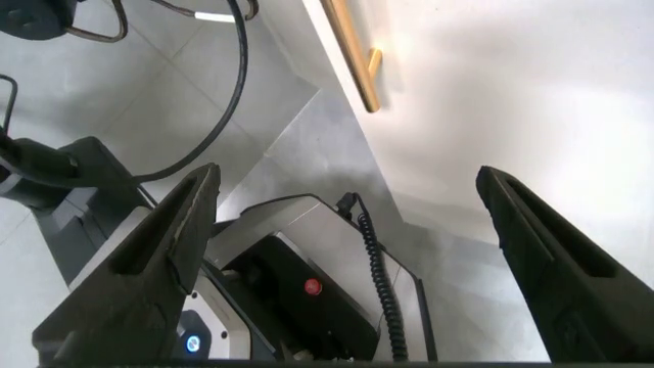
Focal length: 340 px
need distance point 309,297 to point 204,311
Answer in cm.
roughly 25.4 cm
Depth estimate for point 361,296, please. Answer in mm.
roughly 685 mm
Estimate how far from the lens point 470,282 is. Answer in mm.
roughly 690 mm
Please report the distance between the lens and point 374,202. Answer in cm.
roughly 81.0 cm
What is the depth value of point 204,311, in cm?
roughly 51.5 cm
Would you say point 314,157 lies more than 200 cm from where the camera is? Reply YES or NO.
NO
